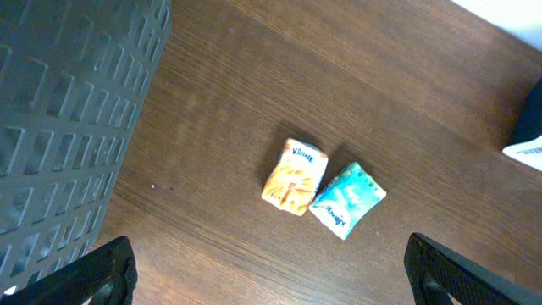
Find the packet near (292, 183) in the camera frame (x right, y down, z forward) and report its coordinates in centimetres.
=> (2.3, 3.5, 30.9)
